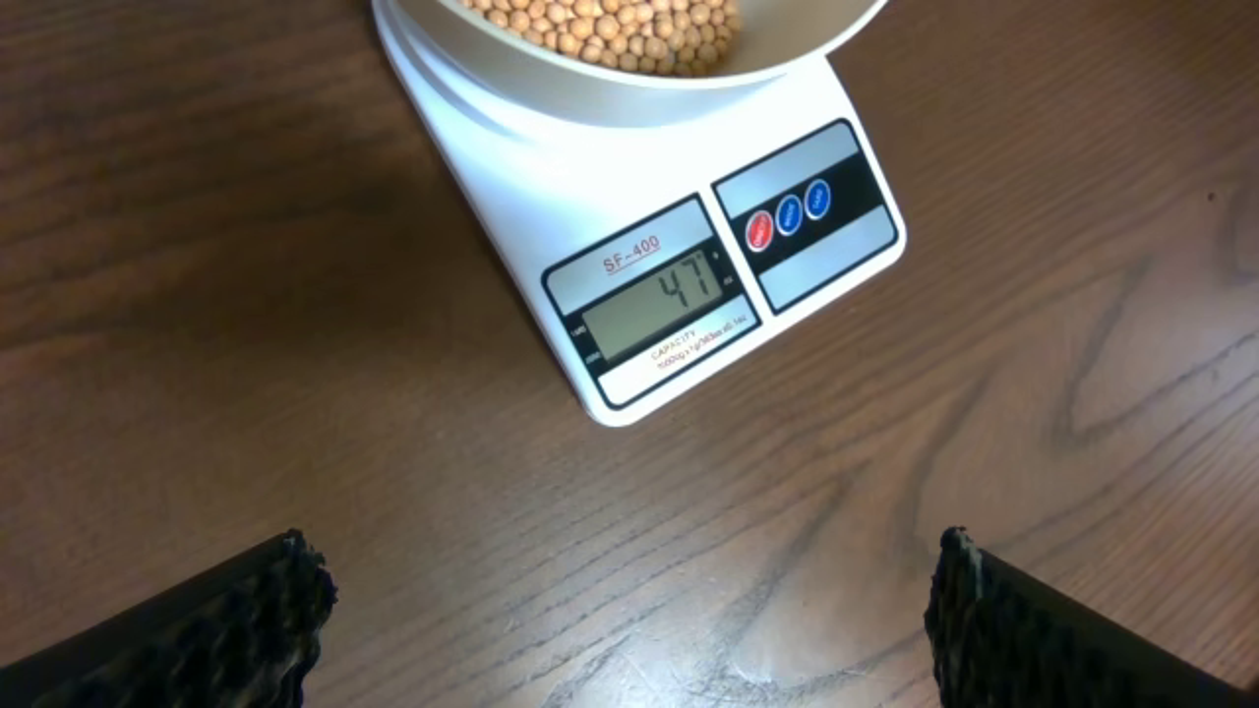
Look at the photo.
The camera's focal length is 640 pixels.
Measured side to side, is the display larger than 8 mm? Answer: Yes
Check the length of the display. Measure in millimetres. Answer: 50
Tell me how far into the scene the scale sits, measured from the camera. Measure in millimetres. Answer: 232
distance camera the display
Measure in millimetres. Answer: 231
